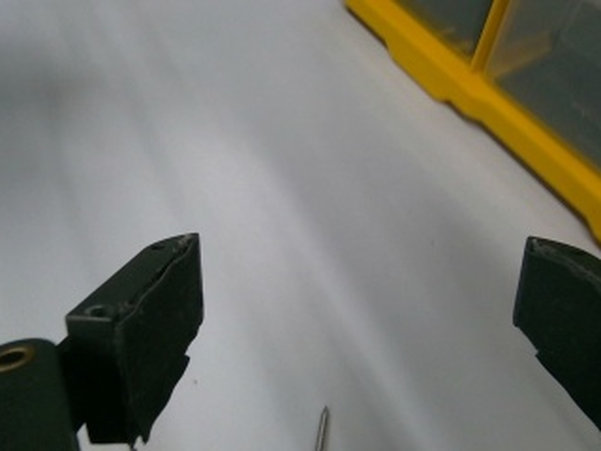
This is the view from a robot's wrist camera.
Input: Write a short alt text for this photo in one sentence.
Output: Two dark gripper fingers reach over a pale surface with a thin pointed metal item and part of a yellow-framed object in view.
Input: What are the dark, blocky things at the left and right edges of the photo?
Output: The gripper's fingers
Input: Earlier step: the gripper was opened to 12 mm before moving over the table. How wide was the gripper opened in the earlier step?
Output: 12 mm
Input: Would you say the point at (570, 162) lies more than 26 centimetres from where the camera is? (Y/N)
Output: N
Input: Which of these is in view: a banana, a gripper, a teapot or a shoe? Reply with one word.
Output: Gripper
Input: Report the point-to-point distance between the point at (200, 356) and the point at (91, 280). In centimetres, please.
Output: 7.0 centimetres
Input: Looking at this photo, what's the depth of the point at (323, 429)? In centimetres, please.
Output: 16.2 centimetres
Input: So how far away from us is the point at (200, 356) in this picture? In centimetres, please.
Output: 18.1 centimetres
